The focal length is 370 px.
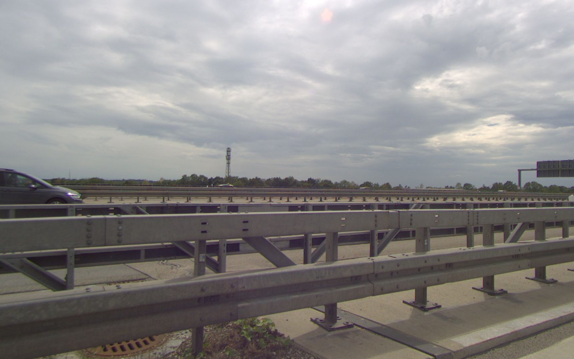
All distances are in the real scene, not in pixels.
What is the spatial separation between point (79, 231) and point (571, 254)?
10088 millimetres

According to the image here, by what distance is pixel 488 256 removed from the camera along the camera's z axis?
14.3 ft

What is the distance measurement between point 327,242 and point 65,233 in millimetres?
6883

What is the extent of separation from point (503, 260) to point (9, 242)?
29.7 ft

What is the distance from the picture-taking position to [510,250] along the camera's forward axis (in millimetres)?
4551

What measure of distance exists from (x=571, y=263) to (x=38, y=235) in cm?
1079

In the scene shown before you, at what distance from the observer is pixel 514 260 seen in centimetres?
453

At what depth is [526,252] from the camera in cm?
478

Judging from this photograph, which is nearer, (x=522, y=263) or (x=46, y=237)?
(x=522, y=263)

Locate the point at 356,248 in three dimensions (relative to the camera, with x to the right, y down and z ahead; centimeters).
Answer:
(156, 149, 840)

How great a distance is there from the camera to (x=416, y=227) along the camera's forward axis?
4.17 metres

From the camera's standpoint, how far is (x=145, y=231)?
9828 mm

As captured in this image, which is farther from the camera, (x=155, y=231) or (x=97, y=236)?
(x=155, y=231)

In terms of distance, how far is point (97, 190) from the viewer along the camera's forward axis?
18294 mm

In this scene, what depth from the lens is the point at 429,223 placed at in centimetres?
403

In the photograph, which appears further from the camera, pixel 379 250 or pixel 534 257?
pixel 379 250

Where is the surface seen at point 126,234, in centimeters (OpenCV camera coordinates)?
(-401, 132, 916)

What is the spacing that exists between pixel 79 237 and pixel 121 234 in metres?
0.91

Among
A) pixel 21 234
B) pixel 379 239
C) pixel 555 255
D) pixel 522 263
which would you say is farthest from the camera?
pixel 21 234

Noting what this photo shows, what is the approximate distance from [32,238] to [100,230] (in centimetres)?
169

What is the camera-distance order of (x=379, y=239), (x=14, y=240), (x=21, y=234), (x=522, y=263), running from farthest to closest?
(x=21, y=234) → (x=14, y=240) → (x=379, y=239) → (x=522, y=263)

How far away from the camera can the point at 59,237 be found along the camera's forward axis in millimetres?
8383

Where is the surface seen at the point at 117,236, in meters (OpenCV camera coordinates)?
(-4.12, 1.31, 8.92)
